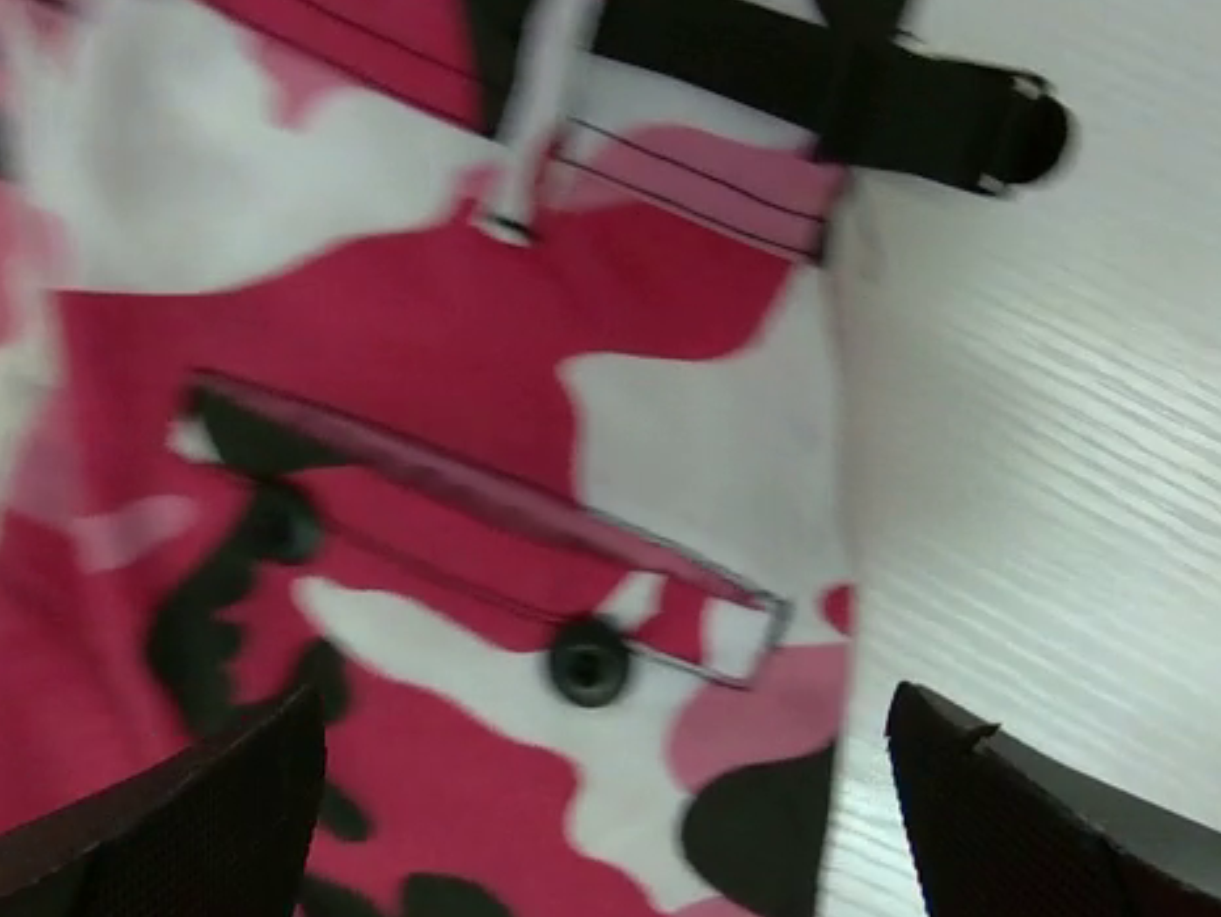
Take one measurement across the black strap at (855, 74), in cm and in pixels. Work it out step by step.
Real size ≈ 8.3 cm
Opposite edges: (601, 22), (1067, 118)
Apparent size = √((1067 - 601)² + (118 - 22)²) = 476 px
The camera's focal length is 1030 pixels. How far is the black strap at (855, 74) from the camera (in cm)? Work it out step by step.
Depth = focal length × real size / apparent size = 1030 × 8.3 / 476 = 18.0 cm
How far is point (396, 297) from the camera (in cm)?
20.3
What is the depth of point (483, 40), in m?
0.186
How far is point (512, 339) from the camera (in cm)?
20.1
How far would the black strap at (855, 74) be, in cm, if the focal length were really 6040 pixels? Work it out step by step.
Depth = focal length × real size / apparent size = 6040 × 8.3 / 476 = 105.3 cm
